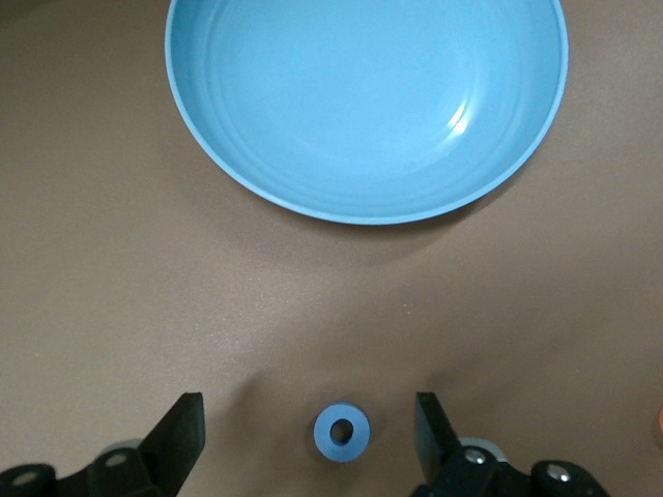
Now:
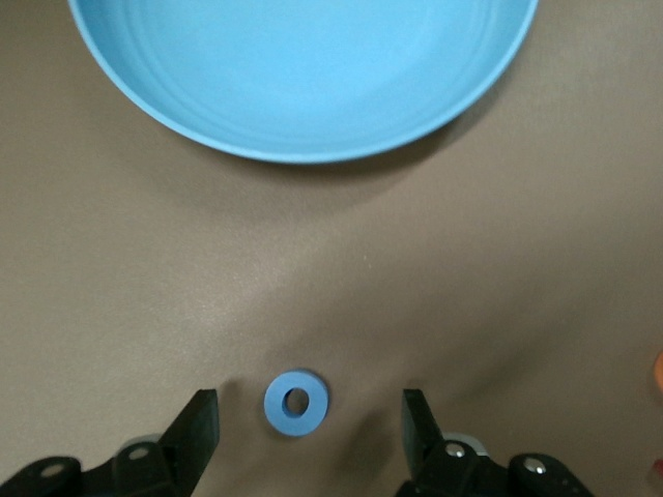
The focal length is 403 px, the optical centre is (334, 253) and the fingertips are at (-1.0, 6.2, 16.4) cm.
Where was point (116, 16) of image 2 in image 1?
[200, 85]
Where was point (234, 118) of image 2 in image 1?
[296, 178]
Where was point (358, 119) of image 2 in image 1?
[404, 184]
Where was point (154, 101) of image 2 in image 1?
[227, 158]
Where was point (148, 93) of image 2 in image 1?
[223, 150]
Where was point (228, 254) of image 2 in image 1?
[282, 294]
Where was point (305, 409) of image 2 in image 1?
[349, 438]
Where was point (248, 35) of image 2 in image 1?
[310, 106]
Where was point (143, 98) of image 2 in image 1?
[217, 153]
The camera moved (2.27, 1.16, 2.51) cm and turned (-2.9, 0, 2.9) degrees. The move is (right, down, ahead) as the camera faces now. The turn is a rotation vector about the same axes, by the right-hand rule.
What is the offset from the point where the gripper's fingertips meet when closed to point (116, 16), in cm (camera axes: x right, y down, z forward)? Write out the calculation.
In image 1: (200, 85)
Lens distortion: small
Without the rotation = (200, 85) rotated by (2.9, 0, -2.9) degrees = (188, 68)
Shift in x = 188 - 116 = 72 px
Pixels from centre = 188 - 334 = -146 px
Depth = (focal length × move right - pixels from centre × move ahead) / shift = (403 × 2.27 - (-146) × 2.51) / 72 = (914.81 - (-366.46)) / 72 = 1281.27 / 72 = 17.8 cm
Right of the camera ≈ -9.8 cm
Down from the camera ≈ -10.6 cm
Offset = (right, down, depth) - fingertips = (-9.8, -10.6, 17.8) - (-1.0, 6.2, 16.4) = (-8.8, -16.8, 1.4) cm
Would the fingertips close on that exact spot? no
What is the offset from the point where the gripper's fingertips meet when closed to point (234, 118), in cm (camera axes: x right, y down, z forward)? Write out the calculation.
In image 1: (296, 178)
Lens distortion: small
Without the rotation = (296, 178) rotated by (2.9, 0, -2.9) degrees = (291, 159)
Shift in x = 291 - 234 = 57 px
Pixels from centre = 291 - 334 = -43 px
Depth = (focal length × move right - pixels from centre × move ahead) / shift = (403 × 2.27 - (-43) × 2.51) / 57 = (914.81 - (-107.93)) / 57 = 1022.74 / 57 = 17.9 cm
Right of the camera = (x - centre x) × depth / focal length = (234 - 334) × 17.9 / 403 = -4.4 cm
Down from the camera = (y - centre y) × depth / focal length = (118 - 253) × 17.9 / 403 = -6.0 cm
Offset = (right, down, depth) - fingertips = (-4.4, -6.0, 17.9) - (-1.0, 6.2, 16.4) = (-3.4, -12.2, 1.5) cm
Would the fingertips close on that exact spot? no
